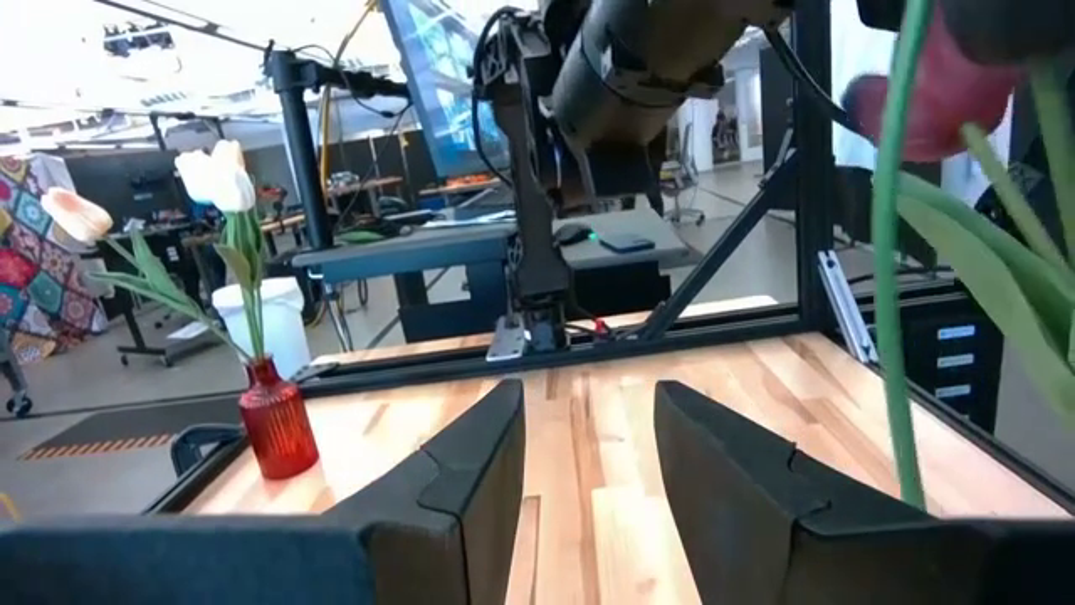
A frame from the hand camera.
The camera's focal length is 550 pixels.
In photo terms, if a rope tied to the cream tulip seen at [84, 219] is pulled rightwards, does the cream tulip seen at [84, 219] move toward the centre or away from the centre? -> toward the centre
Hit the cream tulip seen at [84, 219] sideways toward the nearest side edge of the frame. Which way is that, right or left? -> left
